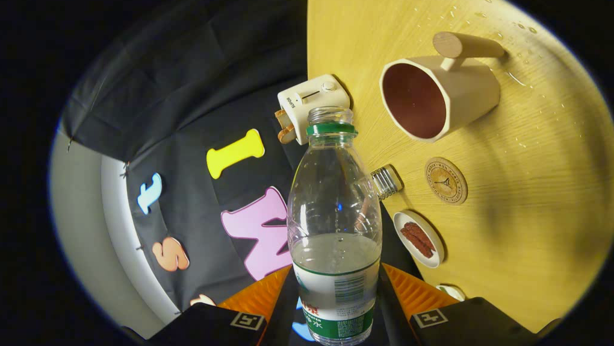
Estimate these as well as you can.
Need the farther of pixel (452, 102) and pixel (468, 147) from the camera. -> pixel (468, 147)
Quick sanity check: pixel (234, 144) more than 200 centimetres out from the camera? -> No
Verify: pixel (207, 238) has smaller depth from the camera than pixel (457, 98). -> No
Find the distance between pixel (479, 70) and the camera. I need it in cm. Number only. -> 10.0
dist pixel (452, 102) to pixel (207, 238), in cm? Number only. -> 90.2
Pixel (376, 211) is how far from the camera, in cm? Number only. -> 10.7
